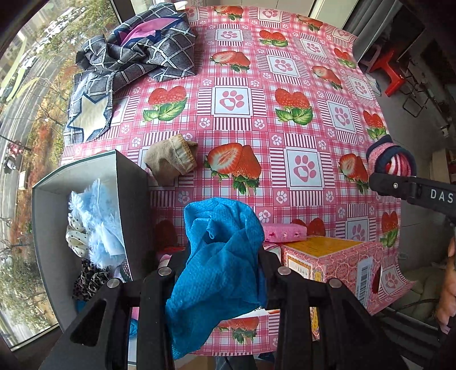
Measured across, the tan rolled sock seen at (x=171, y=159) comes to 7.4 cm.
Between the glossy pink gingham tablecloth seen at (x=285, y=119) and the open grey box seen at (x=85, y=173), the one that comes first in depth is the open grey box.
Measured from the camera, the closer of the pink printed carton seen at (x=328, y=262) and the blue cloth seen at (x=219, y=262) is the blue cloth.
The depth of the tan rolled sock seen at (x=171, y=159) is 21.7 cm.
